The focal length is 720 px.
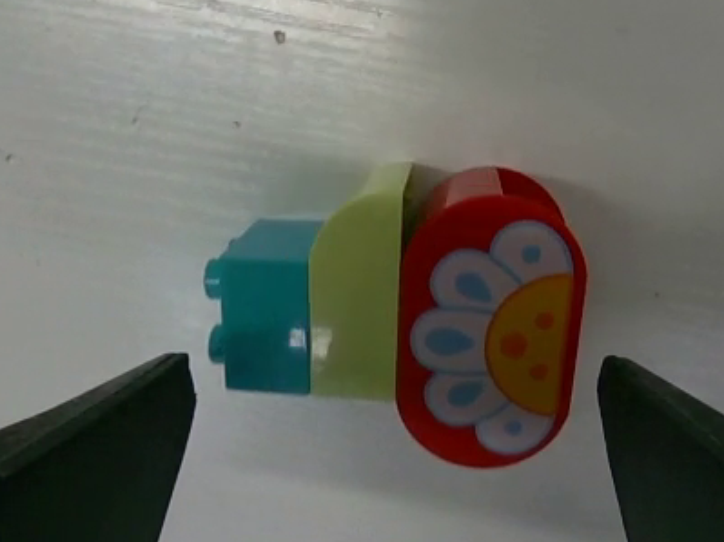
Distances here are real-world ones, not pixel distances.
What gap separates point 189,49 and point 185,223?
0.042 meters

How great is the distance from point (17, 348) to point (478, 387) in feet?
0.426

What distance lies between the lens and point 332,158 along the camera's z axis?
17.4 cm

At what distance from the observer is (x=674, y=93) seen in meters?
0.159

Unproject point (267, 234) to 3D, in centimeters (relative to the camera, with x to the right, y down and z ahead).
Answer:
(-2.2, -0.8, 16.8)

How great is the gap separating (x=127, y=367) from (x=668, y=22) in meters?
0.163

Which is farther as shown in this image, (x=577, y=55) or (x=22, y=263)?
(x=22, y=263)

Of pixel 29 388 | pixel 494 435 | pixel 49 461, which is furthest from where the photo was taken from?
pixel 29 388

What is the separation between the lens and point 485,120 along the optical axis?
16.7cm

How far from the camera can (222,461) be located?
206 mm

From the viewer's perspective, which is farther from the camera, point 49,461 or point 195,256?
point 195,256

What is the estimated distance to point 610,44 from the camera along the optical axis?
6.21 inches

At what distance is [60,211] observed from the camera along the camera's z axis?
0.188 meters

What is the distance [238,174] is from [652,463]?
0.381 feet

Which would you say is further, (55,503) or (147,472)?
(147,472)

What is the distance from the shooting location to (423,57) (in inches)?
6.46

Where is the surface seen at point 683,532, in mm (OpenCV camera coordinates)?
(46, 38, 98)

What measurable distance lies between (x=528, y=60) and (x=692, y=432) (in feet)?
0.317

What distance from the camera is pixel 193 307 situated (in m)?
0.192

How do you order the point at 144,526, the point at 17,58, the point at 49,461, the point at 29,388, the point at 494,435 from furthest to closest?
the point at 29,388
the point at 17,58
the point at 494,435
the point at 144,526
the point at 49,461

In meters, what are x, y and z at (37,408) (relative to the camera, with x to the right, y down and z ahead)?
(-0.092, 0.039, 0.208)

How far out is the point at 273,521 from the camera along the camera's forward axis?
0.211m

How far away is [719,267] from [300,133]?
0.355 ft
